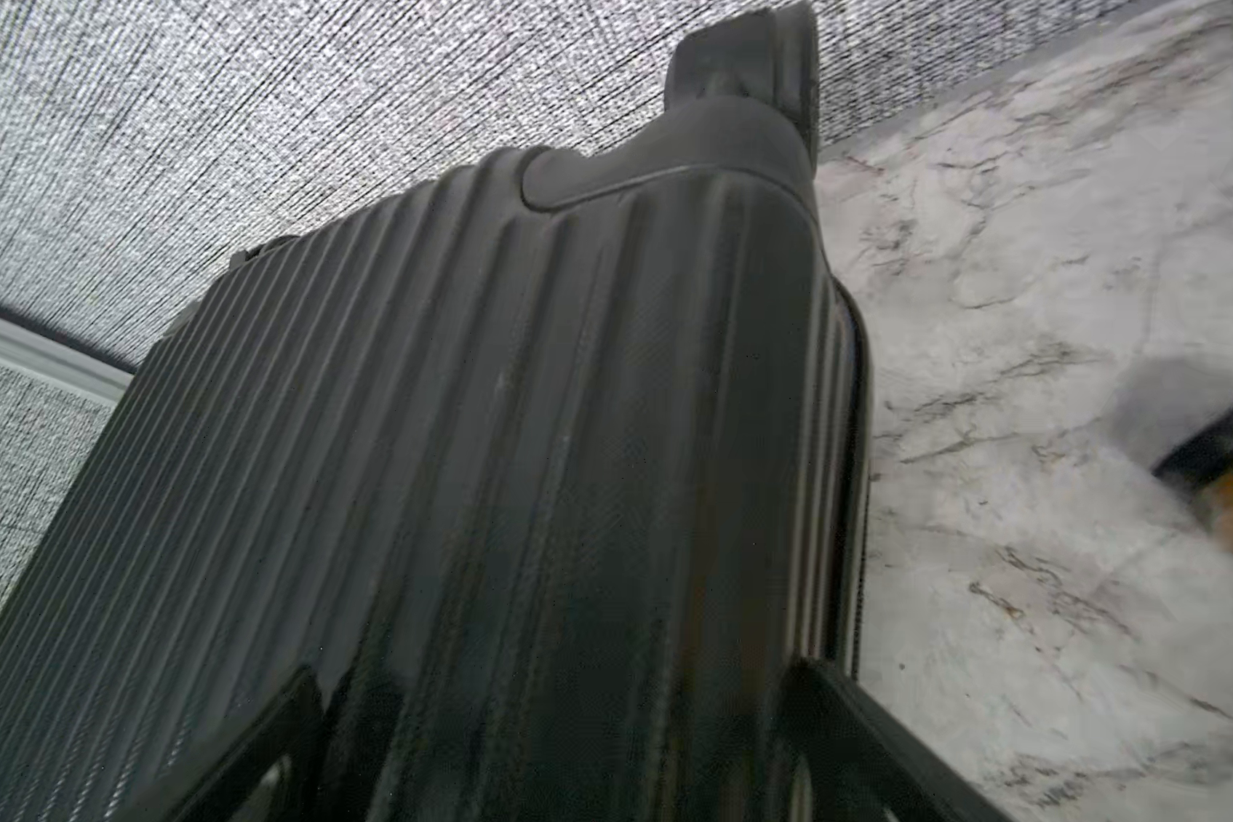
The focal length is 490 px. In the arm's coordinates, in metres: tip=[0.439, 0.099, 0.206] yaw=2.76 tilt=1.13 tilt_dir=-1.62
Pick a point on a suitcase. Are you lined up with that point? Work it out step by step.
Suitcase: pixel (485, 447)
Where the gripper would land, going straight down: (565, 696)
Error right in the picture ~ -0.005 m
Error up in the picture ~ 0.043 m
Picture right, in the arm's axes = (cos(yaw), sin(yaw)) = (cos(2.76), sin(2.76)) = (-0.928, 0.372)
Picture up, in the arm's axes = (-sin(yaw), cos(yaw)) = (-0.372, -0.928)
Move = error right * picture right + error up * picture up = -0.005 * (-0.928, 0.372) + 0.043 * (-0.372, -0.928) = (-0.011, -0.042) m
New position = tip + move = (0.439, 0.099) + (-0.011, -0.042) = (0.428, 0.057) m
Distance to move = sqrt((-0.011)**2 + (-0.042)**2) = 0.043 m
Lined up (within 0.02 m)? 0.043 >= 0.02, so no
